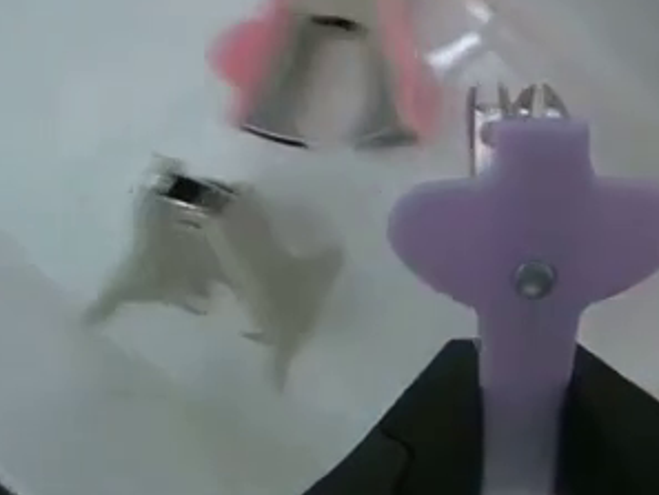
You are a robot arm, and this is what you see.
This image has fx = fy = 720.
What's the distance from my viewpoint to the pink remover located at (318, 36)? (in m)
The pink remover located at (318, 36) is at a depth of 0.157 meters.

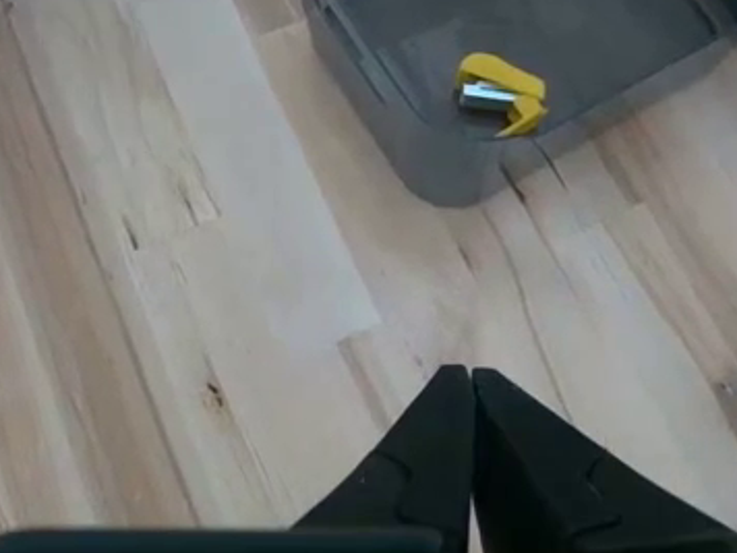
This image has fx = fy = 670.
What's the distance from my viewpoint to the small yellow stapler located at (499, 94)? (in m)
The small yellow stapler located at (499, 94) is at a depth of 0.294 meters.

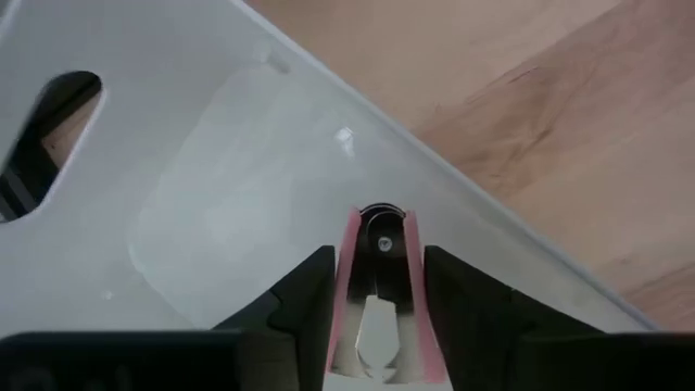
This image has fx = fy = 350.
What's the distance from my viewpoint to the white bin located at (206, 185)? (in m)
The white bin located at (206, 185) is at a depth of 0.157 meters.

